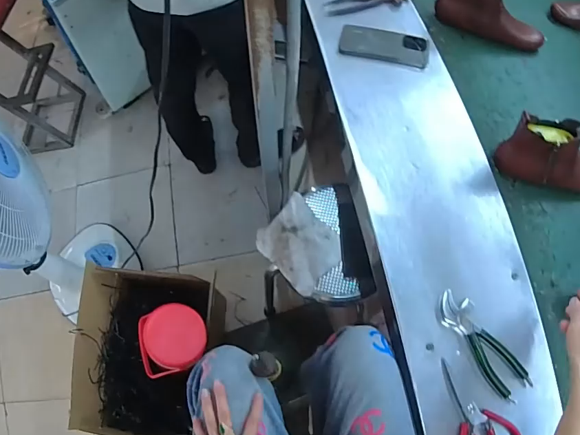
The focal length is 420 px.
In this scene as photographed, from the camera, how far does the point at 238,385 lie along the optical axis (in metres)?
0.546

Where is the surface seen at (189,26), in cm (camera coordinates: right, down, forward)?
(-25.6, -48.0, 96.4)

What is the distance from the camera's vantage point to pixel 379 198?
63.9cm

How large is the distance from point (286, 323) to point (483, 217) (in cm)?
83.5

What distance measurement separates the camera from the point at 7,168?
707 mm

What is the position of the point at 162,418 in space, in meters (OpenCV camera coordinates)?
(-0.361, 0.543, 1.032)

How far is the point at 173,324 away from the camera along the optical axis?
881mm

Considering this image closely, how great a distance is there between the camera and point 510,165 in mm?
669

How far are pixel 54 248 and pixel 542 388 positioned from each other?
151.9 centimetres

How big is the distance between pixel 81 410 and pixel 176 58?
3.146 feet

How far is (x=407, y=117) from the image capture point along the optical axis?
0.688 meters

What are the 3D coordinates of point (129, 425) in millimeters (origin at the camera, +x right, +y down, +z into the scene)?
(-459, 568, 1016)

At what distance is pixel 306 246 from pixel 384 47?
17.32 inches

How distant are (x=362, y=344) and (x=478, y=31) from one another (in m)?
0.702

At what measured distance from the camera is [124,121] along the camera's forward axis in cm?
160.7

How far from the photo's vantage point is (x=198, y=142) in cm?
137.7

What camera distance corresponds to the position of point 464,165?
0.655 meters
